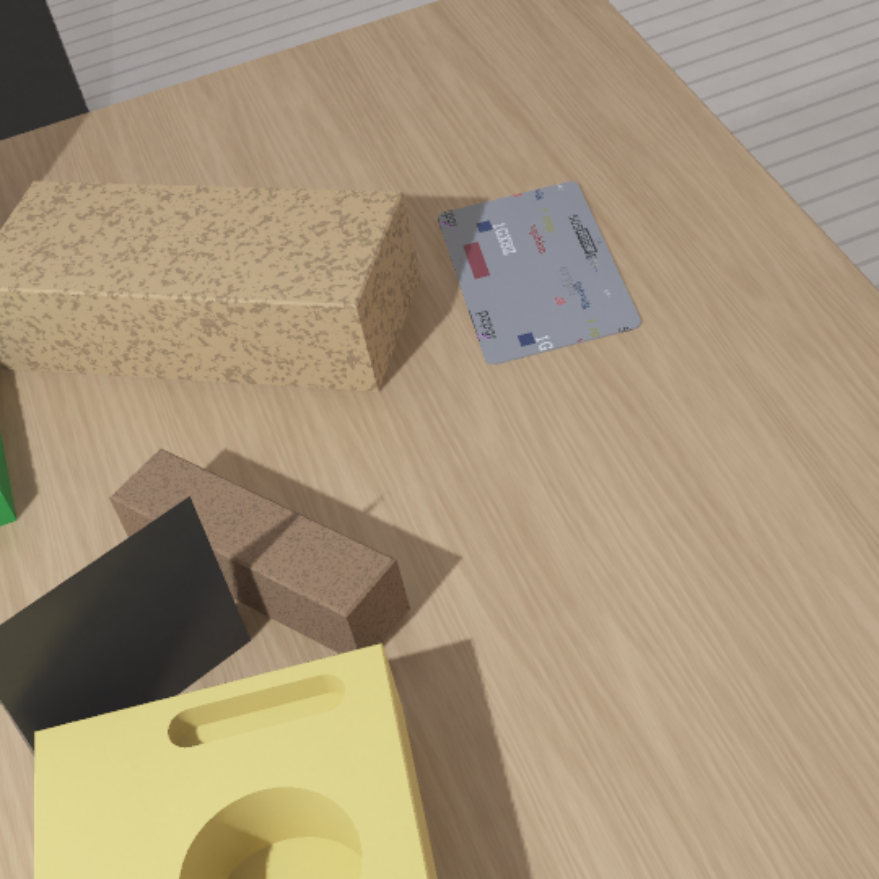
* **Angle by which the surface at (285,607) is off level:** 90 deg
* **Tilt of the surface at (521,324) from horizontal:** 0 deg
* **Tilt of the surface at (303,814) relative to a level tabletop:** 90 deg
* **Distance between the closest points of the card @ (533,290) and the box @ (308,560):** 9.5 centimetres
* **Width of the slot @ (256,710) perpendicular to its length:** 1.2 centimetres
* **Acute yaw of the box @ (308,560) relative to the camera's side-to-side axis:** 36 deg
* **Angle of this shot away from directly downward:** 44 deg
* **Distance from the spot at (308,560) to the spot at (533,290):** 14.8 centimetres
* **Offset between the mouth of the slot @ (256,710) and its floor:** 0.8 centimetres
